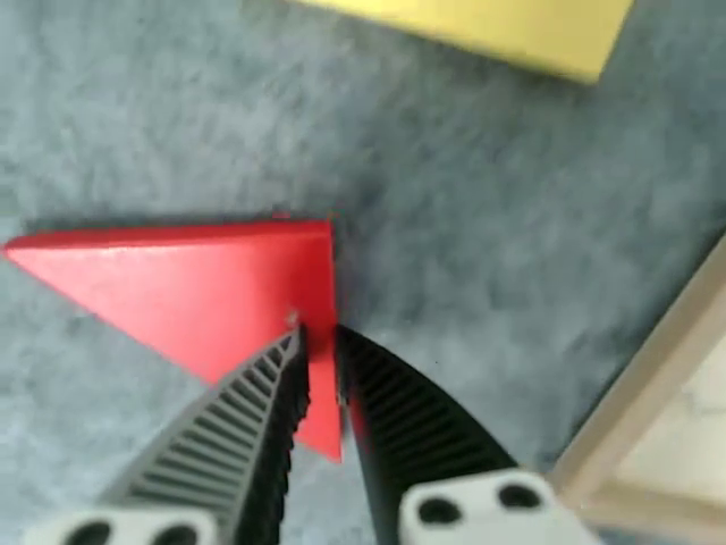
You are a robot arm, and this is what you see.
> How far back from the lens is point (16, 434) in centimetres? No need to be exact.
14 cm
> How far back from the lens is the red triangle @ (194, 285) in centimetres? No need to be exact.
12 cm
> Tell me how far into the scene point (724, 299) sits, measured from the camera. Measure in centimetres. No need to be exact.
12 cm
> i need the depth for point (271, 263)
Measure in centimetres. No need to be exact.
11 cm
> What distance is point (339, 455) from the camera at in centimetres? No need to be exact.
15 cm
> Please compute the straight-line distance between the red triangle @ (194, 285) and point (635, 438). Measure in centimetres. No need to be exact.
12 cm
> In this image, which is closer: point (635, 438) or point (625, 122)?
Point (625, 122)
